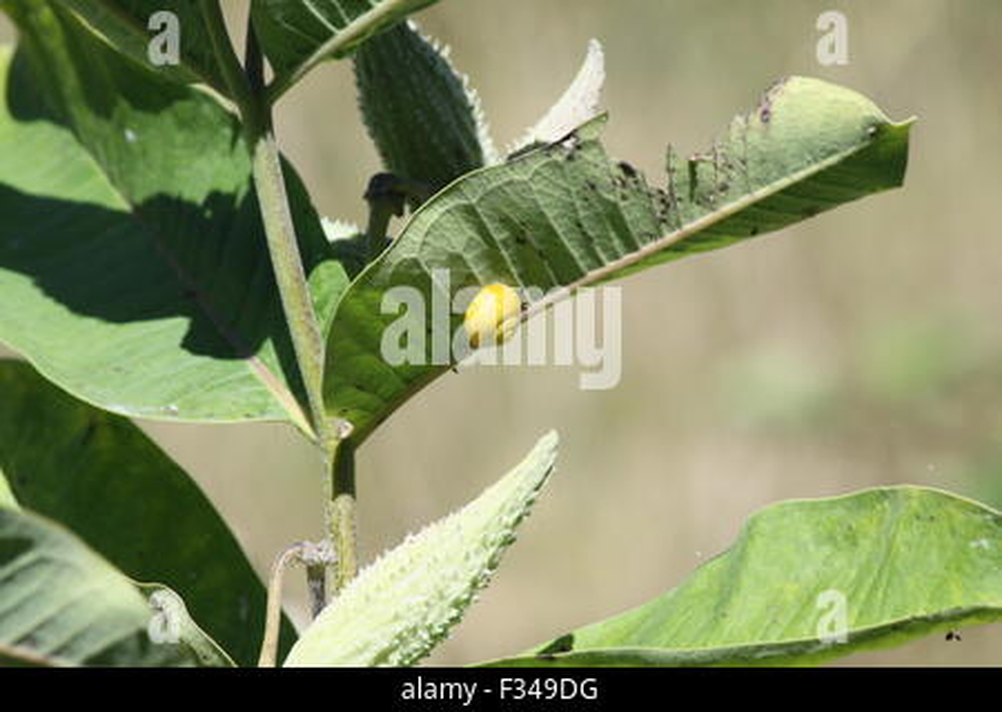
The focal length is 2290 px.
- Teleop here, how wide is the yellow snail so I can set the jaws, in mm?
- 13 mm.
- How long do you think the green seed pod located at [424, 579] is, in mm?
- 81 mm.
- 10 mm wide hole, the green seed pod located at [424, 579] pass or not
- No.
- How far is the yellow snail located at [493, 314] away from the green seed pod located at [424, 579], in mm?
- 77 mm.
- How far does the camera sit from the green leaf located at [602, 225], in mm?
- 596 mm.
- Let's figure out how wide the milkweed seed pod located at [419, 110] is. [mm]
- 31 mm.
